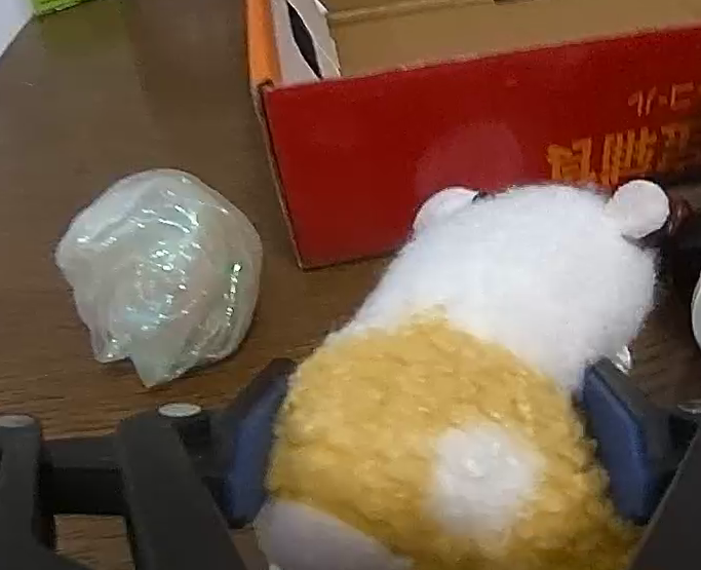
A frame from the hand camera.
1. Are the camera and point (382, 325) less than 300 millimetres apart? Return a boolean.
True
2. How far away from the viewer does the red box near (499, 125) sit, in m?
0.236 metres, roughly.
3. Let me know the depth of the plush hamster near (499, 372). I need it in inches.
It's roughly 5.2 inches from the lens.
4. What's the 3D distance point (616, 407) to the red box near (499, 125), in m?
It's about 0.137 metres.
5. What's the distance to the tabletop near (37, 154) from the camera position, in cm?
Somewhere near 37.6 centimetres.
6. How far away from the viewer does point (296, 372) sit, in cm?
It's roughly 14.0 centimetres from the lens.
